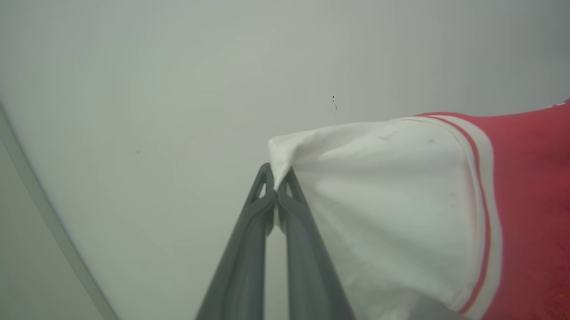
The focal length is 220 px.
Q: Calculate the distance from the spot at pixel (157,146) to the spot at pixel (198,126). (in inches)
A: Best guess: 4.7 inches.
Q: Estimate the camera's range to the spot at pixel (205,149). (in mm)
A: 546 millimetres.
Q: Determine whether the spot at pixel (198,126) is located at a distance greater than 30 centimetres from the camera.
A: Yes
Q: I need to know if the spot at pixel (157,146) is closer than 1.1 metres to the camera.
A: Yes
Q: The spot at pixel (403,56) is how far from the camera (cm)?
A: 53.0 centimetres from the camera.
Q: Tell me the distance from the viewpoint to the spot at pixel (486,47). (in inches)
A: The camera is 20.8 inches from the spot at pixel (486,47).
